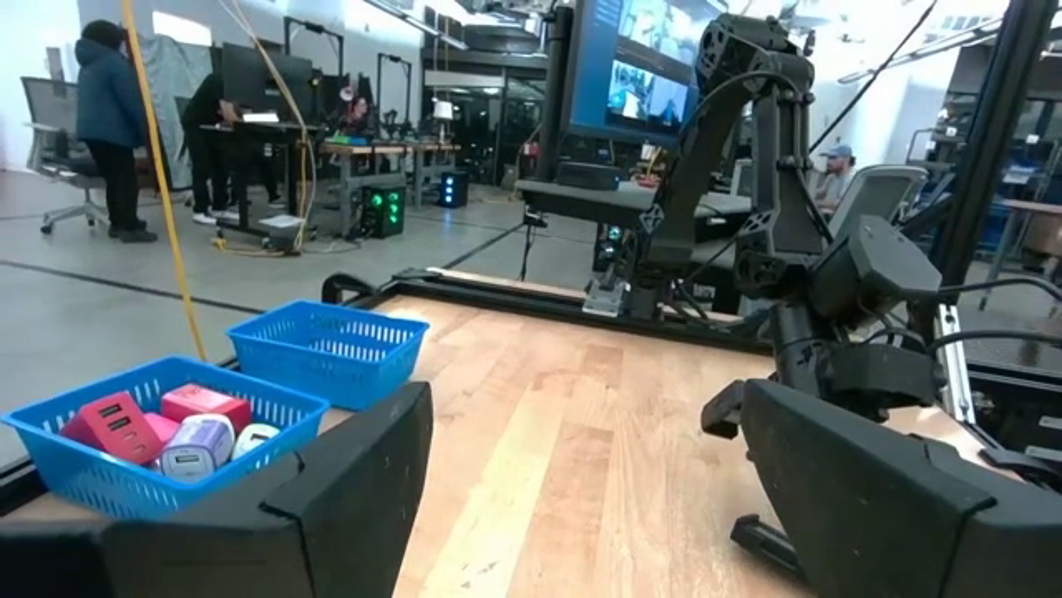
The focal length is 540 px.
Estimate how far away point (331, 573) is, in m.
0.066
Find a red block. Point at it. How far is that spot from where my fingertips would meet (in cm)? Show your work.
Where the fingertips would meet: pixel (585, 399), depth: about 11.0 cm
Red block: pixel (193, 399), depth: about 36.9 cm
Ahead = object depth - fingertip depth = 36.9 - 11.0 = 25.9 cm
Right of the fingertips: about -24.7 cm
Down from the fingertips: about 4.6 cm
Straight-line distance = sqrt(ahead^2 + right^2 + down^2) = sqrt(25.9^2 + (-24.7)^2 + 4.6^2) = 36.1 cm
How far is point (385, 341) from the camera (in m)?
0.549
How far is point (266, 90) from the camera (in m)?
3.678
